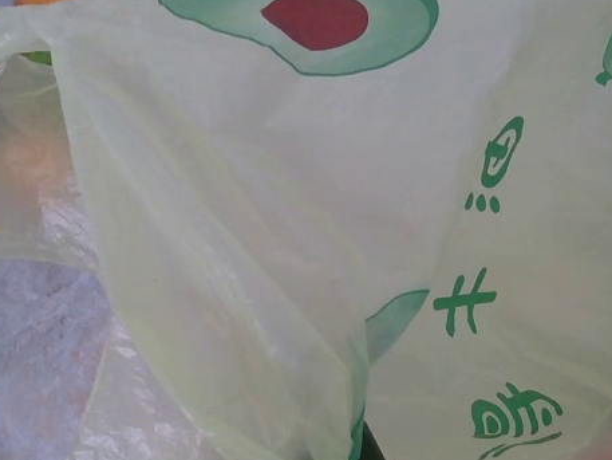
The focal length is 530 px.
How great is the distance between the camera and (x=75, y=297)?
42.5cm

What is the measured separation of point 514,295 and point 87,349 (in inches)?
12.32

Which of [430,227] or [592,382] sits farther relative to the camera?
[430,227]

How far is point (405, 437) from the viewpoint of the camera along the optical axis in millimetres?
223

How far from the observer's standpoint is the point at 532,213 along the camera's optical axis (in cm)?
23.4

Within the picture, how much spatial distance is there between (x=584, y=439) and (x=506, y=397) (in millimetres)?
34

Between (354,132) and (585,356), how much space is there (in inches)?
5.68

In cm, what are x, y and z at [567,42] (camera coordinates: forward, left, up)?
(24.2, -12.2, 8.8)

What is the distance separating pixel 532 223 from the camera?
233mm

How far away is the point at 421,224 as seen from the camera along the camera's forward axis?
0.801 ft

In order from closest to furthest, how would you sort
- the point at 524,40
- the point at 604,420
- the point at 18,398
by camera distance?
1. the point at 604,420
2. the point at 524,40
3. the point at 18,398

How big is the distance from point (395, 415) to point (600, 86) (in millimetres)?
176

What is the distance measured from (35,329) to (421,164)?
1.188ft

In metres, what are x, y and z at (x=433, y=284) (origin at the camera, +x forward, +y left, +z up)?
(0.240, -0.059, -0.025)

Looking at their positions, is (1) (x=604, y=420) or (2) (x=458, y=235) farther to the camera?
(2) (x=458, y=235)

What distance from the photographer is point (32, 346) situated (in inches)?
17.26

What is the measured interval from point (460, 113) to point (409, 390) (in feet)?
0.431

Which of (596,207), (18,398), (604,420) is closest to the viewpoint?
(604,420)

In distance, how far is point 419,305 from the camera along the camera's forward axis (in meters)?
0.240

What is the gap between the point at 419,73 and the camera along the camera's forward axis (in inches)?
10.15

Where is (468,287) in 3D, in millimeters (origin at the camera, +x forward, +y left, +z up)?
(236, -74, -26)

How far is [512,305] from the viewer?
0.230m
